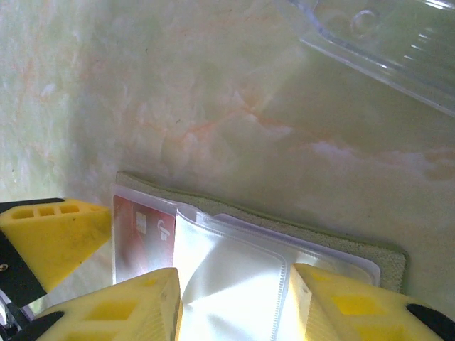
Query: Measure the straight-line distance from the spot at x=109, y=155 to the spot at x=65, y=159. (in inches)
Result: 2.7
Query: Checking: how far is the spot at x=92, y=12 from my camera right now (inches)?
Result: 6.8
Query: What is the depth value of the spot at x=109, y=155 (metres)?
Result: 0.182
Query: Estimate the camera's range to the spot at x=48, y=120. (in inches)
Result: 9.2
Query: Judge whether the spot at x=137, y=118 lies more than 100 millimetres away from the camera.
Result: Yes.
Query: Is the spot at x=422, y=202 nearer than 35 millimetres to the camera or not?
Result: No.
